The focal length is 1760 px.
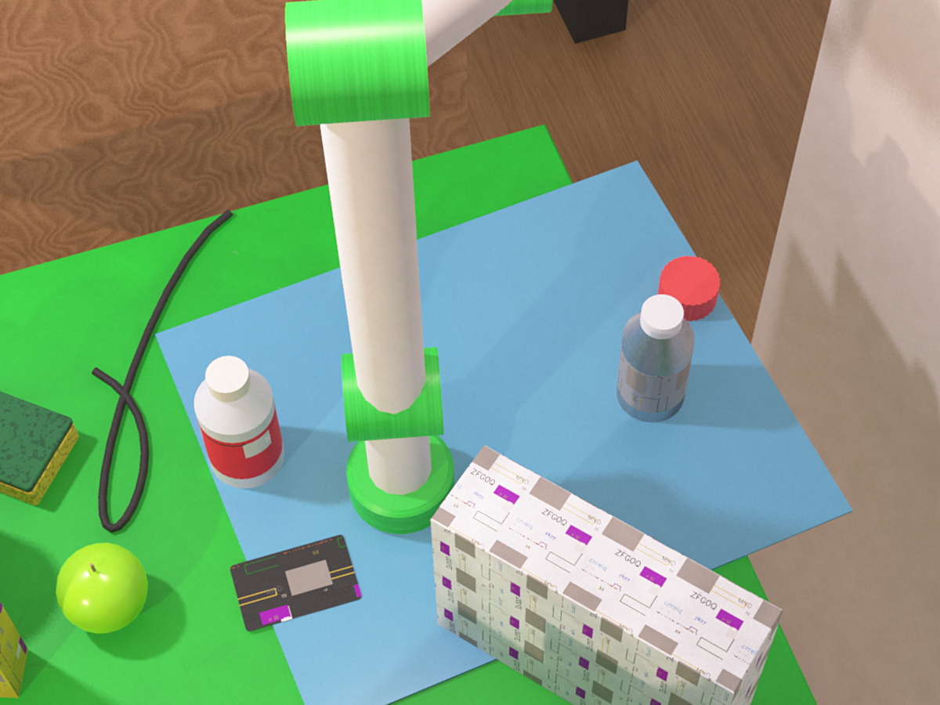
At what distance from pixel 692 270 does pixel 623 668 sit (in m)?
0.385

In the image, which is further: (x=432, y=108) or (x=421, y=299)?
(x=432, y=108)

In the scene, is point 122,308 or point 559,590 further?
point 122,308

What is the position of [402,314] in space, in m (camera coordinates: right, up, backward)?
(-0.040, 0.023, -1.049)

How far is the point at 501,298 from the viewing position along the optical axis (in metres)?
1.401

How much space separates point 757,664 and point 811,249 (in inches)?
27.74

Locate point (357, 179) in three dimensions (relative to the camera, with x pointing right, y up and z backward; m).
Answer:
(-0.058, 0.089, -0.910)

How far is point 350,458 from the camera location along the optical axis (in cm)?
128.9

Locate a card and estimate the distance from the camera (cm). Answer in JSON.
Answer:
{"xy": [294, 583], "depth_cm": 127.2}

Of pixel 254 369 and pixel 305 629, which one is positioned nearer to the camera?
pixel 305 629

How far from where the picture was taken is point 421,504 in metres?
1.266

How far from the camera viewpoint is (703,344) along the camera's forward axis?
1.376m

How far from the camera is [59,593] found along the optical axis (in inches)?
48.30

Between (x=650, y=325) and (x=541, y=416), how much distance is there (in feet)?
0.449

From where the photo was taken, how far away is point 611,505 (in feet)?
4.274

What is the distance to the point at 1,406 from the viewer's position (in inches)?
52.15

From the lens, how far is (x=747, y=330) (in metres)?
2.487

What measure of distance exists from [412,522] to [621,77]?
158.6 cm
